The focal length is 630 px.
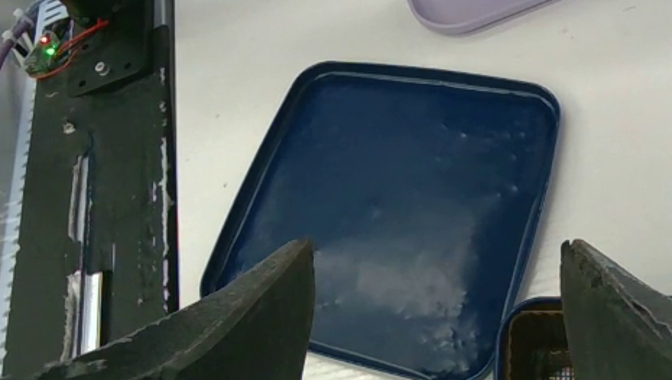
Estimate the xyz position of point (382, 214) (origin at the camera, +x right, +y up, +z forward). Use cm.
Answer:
(2.9, -1.5, 37.5)

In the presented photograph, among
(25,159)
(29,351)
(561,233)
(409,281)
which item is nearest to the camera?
(561,233)

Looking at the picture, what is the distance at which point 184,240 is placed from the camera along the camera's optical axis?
0.43 meters

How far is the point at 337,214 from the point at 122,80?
0.23 metres

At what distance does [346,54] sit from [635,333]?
38.3 cm

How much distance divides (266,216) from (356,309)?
3.62 inches

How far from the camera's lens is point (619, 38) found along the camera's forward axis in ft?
1.21

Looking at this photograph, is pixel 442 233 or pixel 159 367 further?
pixel 442 233

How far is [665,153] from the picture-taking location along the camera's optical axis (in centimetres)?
32.3

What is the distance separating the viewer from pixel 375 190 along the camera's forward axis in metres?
0.39

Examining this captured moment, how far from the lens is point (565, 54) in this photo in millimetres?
378

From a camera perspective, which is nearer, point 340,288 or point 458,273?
point 458,273

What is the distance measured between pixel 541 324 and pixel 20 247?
36.9 cm

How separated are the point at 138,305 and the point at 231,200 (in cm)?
8.6

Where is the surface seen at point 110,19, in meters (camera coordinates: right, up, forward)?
(-0.181, 0.140, 0.547)

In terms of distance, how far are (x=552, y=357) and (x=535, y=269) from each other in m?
0.06

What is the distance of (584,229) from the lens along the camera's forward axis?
0.32 metres

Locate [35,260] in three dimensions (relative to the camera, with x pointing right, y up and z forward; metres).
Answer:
(-0.199, -0.048, 0.462)

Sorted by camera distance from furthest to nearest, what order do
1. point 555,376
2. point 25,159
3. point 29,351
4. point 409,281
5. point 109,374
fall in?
point 25,159 > point 29,351 > point 409,281 > point 555,376 > point 109,374

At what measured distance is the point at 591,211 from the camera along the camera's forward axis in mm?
325

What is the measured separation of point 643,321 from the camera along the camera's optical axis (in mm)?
87

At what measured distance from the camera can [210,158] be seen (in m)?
0.45

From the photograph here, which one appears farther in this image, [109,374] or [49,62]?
[49,62]
